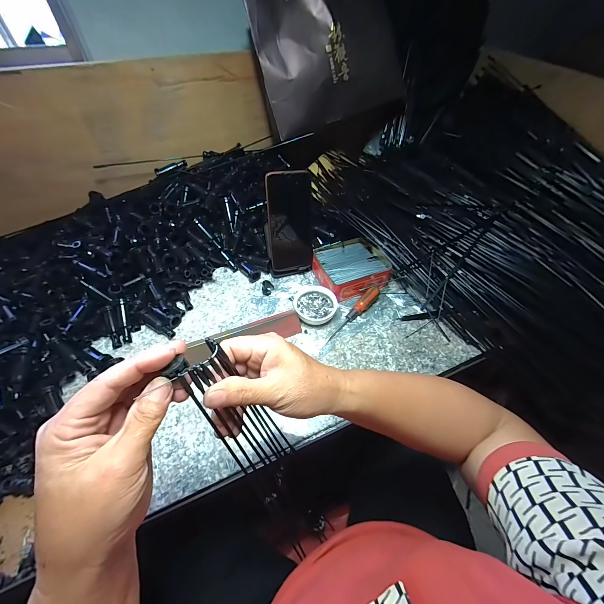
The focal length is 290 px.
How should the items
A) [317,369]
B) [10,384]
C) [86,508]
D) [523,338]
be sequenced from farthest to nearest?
1. [523,338]
2. [10,384]
3. [317,369]
4. [86,508]

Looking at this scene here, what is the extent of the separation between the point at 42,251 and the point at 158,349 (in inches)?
20.67

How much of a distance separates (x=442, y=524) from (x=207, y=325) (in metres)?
0.51

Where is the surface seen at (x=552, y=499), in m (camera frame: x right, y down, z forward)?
(0.191, 0.151, 0.219)

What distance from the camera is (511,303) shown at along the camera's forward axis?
459 millimetres

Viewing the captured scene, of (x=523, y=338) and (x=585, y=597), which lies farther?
(x=523, y=338)

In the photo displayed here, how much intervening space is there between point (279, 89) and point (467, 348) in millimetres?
568

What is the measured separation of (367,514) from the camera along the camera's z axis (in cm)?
52.2

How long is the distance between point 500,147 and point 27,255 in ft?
3.09

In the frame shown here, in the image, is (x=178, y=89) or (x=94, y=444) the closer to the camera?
(x=94, y=444)

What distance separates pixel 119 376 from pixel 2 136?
62.2cm

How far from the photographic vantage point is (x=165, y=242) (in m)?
0.51

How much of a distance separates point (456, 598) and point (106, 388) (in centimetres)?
28.8

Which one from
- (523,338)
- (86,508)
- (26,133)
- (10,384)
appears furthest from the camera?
(26,133)

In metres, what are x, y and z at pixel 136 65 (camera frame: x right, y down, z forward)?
(-0.287, -0.410, 0.497)

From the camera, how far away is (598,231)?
0.46m

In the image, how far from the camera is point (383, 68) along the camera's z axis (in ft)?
2.01

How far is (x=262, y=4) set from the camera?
1.576 ft

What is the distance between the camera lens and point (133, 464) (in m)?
0.17

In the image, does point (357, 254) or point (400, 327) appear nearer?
point (400, 327)

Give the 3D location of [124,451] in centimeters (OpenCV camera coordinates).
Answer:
(-10.4, 8.8, 16.9)

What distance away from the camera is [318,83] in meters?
0.54

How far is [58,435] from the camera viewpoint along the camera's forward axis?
163 mm
